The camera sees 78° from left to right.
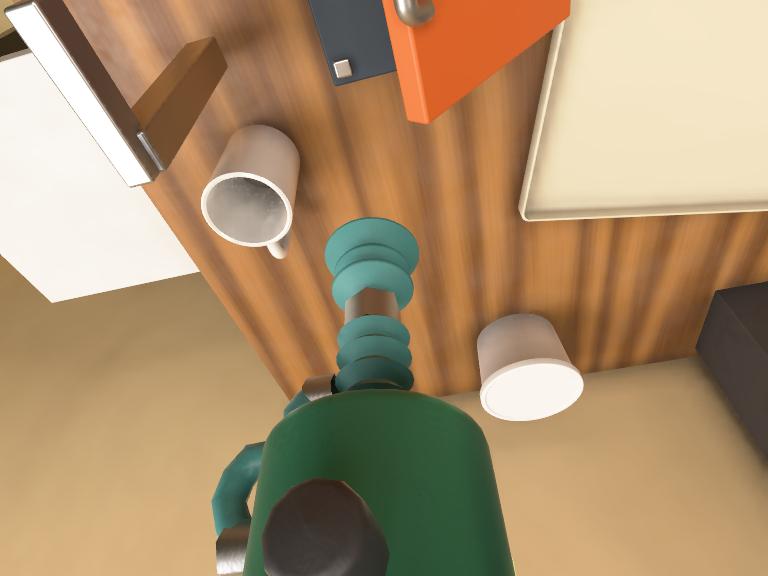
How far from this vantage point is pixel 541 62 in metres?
0.393

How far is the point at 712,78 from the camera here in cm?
40.4

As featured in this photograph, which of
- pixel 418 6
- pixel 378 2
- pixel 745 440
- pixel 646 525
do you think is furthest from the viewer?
pixel 745 440

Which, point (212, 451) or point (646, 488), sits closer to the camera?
point (646, 488)

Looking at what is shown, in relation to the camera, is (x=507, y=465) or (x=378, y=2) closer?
(x=378, y=2)

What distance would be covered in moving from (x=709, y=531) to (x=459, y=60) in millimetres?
591

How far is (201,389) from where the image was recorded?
86.6 cm

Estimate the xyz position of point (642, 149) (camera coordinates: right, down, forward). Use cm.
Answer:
(24.7, -13.2, 44.9)

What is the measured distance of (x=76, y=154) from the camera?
672 millimetres

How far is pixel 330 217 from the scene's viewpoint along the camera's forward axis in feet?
1.625

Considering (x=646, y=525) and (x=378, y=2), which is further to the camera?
(x=646, y=525)

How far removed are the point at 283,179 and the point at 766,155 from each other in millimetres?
462

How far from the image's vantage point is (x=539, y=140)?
421 mm

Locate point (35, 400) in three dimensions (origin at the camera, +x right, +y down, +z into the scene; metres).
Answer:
(-0.705, 0.228, 0.951)

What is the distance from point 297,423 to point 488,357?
541mm

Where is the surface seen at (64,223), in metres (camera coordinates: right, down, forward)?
(-0.512, -0.103, 0.753)

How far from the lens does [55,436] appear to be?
34.22 inches

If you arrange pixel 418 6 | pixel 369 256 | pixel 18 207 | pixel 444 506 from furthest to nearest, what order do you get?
pixel 18 207 > pixel 418 6 > pixel 369 256 > pixel 444 506

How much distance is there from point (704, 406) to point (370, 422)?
2.376ft

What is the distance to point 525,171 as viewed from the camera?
458 mm

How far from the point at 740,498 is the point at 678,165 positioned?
1.300ft

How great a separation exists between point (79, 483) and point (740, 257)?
1020mm

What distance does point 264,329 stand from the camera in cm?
61.4
